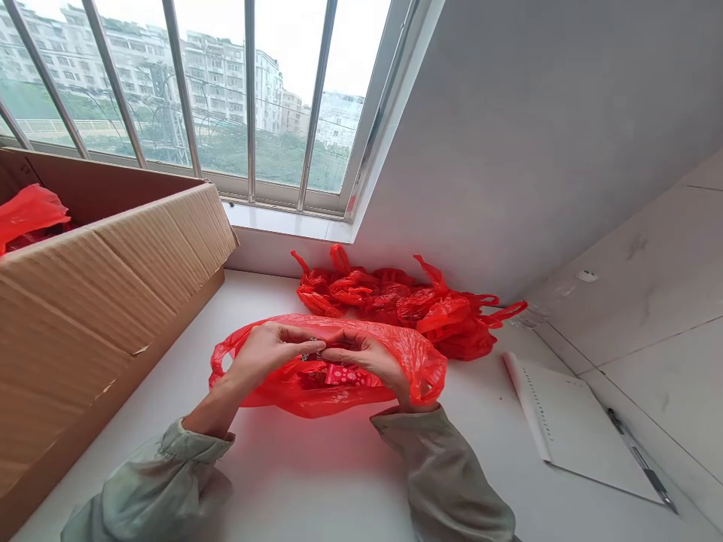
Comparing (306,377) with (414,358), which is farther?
(306,377)

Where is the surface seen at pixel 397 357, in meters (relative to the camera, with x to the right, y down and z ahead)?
(0.040, 0.131, 0.280)

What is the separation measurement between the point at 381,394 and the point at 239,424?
0.19 metres

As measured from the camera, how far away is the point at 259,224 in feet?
2.14

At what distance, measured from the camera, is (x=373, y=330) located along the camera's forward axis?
318mm

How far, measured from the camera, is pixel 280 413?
0.985 feet

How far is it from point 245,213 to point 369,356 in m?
0.58

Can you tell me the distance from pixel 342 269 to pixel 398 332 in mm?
261

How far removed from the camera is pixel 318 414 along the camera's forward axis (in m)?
0.27

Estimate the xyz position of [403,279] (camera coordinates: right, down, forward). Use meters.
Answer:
(0.099, 0.026, 0.586)

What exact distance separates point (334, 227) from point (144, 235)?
423mm

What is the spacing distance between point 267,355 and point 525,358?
68.2 centimetres

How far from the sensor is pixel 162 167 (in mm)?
575

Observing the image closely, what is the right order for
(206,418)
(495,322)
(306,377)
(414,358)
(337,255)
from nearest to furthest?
(206,418), (414,358), (306,377), (495,322), (337,255)

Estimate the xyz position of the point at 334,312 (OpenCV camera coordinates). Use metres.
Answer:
(-0.058, 0.114, 0.489)

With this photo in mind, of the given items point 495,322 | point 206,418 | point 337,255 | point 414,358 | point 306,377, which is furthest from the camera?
point 337,255

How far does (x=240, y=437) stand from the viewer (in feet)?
0.96

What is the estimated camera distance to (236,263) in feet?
1.91

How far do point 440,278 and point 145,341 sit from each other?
47.1cm

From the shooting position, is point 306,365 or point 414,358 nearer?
point 414,358

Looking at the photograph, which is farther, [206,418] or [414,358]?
[414,358]

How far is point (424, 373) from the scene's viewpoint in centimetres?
30.9

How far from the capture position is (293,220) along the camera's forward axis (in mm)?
646
